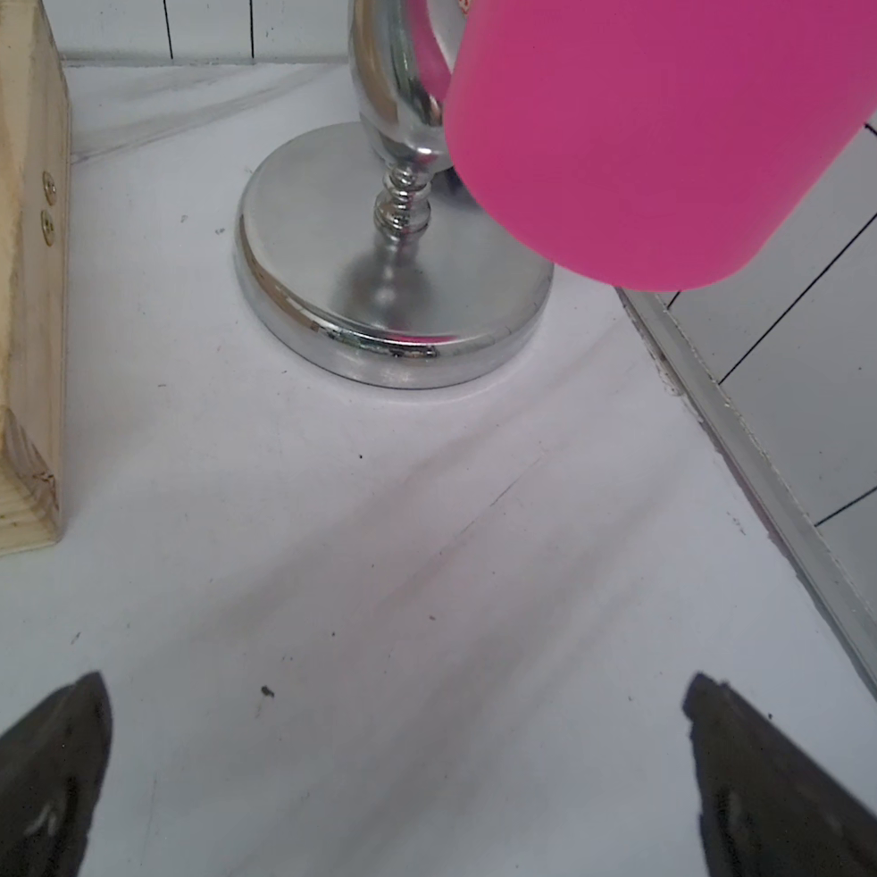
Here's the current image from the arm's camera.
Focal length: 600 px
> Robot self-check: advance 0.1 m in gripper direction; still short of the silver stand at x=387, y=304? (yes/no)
yes
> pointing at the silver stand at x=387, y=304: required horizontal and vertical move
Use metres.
Jog 0.005 m left and 0.003 m up.
